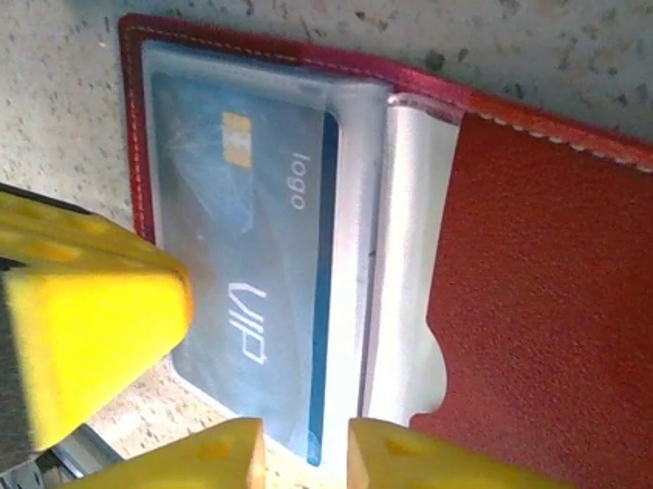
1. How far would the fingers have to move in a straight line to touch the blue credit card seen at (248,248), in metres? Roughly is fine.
0.05
